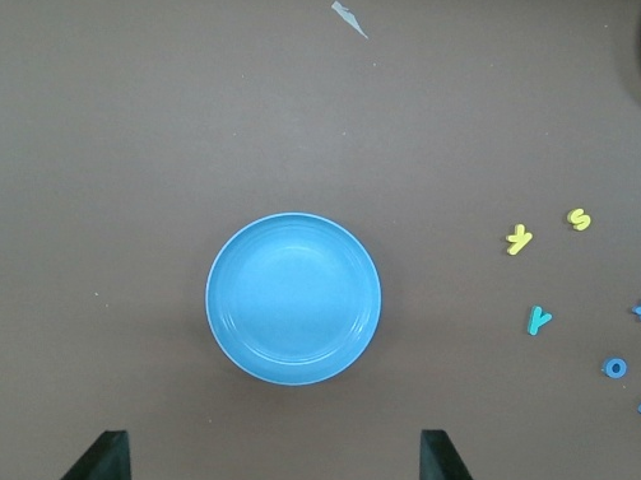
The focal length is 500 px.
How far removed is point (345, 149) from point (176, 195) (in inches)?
7.94

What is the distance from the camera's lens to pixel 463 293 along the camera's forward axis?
0.589 m

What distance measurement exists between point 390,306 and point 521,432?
228mm

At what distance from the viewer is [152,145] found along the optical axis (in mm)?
560

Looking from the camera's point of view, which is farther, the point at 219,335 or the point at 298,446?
the point at 298,446

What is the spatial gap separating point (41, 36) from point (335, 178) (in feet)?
1.203

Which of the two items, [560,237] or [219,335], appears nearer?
[219,335]

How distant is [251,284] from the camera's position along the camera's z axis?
56.8cm

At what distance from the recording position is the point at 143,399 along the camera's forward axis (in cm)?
57.6

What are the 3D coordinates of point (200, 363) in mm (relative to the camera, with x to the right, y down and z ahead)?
(-142, 147, 577)

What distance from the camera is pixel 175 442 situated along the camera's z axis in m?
0.581

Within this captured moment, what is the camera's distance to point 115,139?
0.557m

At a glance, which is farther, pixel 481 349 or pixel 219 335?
pixel 481 349

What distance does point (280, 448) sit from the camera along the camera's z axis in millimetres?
588

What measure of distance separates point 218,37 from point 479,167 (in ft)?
1.093

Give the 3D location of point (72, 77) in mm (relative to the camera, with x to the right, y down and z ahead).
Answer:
(-280, -184, 551)

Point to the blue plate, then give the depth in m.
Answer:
(293,299), 0.572 m

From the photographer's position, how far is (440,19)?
1.865 ft
